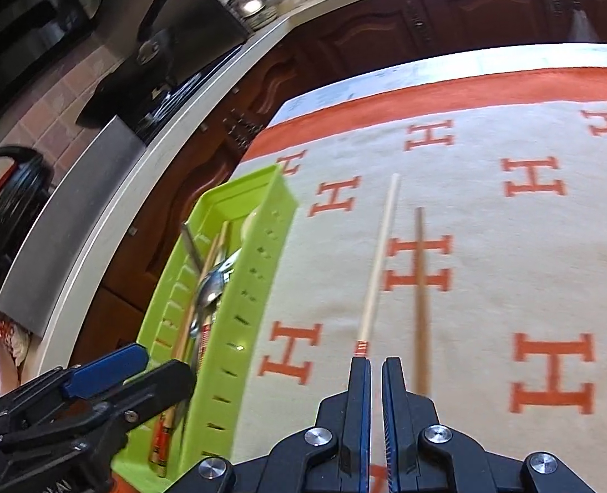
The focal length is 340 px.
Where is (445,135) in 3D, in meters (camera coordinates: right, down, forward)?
(0.128, -0.108, 0.288)

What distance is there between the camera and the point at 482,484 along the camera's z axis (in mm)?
49

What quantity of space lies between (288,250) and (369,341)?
0.417 ft

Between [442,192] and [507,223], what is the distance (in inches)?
2.43

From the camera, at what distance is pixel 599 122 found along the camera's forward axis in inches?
7.79

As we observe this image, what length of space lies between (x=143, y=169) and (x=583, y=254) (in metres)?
0.54

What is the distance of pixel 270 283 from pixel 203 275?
0.08 m

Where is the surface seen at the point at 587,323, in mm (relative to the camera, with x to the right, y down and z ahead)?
(151, 38, 132)

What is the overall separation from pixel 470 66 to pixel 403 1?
0.51 m

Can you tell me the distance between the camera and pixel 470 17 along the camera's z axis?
0.64 meters

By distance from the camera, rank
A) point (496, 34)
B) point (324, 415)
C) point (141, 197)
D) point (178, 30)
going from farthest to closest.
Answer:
1. point (178, 30)
2. point (496, 34)
3. point (141, 197)
4. point (324, 415)

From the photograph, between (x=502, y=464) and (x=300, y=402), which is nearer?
(x=502, y=464)

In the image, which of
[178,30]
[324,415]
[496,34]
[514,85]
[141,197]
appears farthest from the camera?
[178,30]

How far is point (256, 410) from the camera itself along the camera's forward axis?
0.22 meters

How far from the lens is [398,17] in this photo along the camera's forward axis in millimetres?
716

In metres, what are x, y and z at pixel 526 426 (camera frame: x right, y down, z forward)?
(0.107, 0.088, 0.123)

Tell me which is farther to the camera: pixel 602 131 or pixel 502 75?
pixel 502 75

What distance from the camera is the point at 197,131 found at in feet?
1.91

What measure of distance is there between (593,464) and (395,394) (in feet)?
0.40

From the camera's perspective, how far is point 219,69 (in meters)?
0.70

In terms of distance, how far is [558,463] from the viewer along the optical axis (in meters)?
0.05

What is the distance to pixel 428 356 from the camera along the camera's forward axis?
17.8cm

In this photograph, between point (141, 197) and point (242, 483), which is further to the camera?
point (141, 197)
